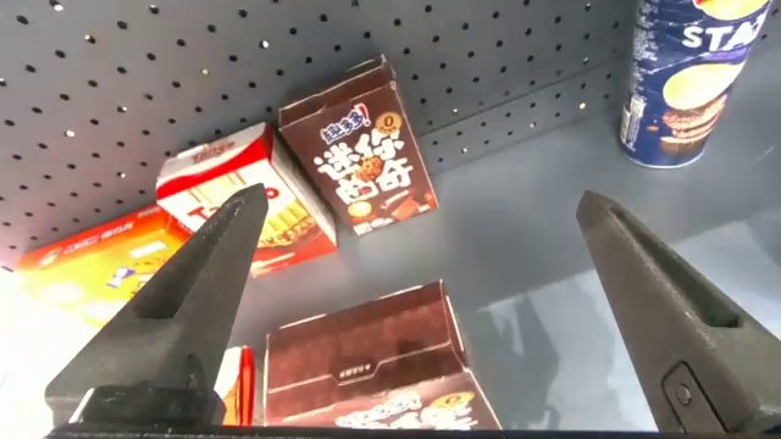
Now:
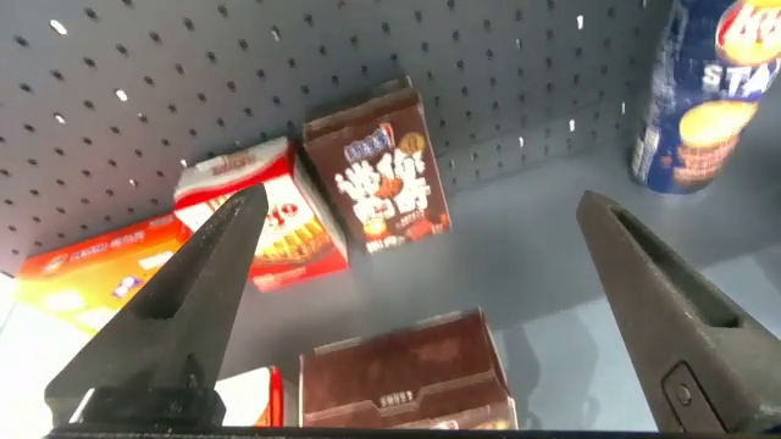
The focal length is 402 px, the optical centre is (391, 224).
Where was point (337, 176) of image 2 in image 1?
[316, 159]
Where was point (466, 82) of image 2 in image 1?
[444, 57]
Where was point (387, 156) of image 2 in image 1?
[365, 137]
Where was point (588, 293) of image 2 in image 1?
[575, 267]
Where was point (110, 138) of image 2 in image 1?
[90, 130]
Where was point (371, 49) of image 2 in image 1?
[343, 27]
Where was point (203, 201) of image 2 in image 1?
[184, 189]
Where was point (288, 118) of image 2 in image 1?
[266, 103]
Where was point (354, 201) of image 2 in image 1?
[336, 184]
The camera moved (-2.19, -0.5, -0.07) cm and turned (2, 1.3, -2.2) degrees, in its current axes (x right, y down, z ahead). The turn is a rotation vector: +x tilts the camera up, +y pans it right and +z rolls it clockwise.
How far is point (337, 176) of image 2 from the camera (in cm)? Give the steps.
Same point in image 1: (316, 159)
Lens distortion: small
Without the rotation = (316, 159) rotated by (-2, -1.3, 2.2) degrees = (309, 170)
Disparity in x = 309 - 337 = -28 px
Pixels from centre = 309 - 391 = -82 px
Depth = (focal length * move right - pixels from centre * move ahead) / disparity = (402 * (-2.19) - (-82) * (-0.07)) / (-28) = (-880.38 - 5.74) / (-28) = -886.12 / (-28) = 31.6 cm
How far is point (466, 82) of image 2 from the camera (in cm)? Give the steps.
Same point in image 1: (444, 57)
Lens distortion: small
Without the rotation = (444, 57) rotated by (-2, -1.3, 2.2) degrees = (440, 76)
Disparity in x = 440 - 466 = -26 px
Pixels from centre = 440 - 391 = 49 px
Depth = (focal length * move right - pixels from centre * move ahead) / disparity = (402 * (-2.19) - 49 * (-0.07)) / (-26) = (-880.38 - (-3.43)) / (-26) = -876.95 / (-26) = 33.7 cm
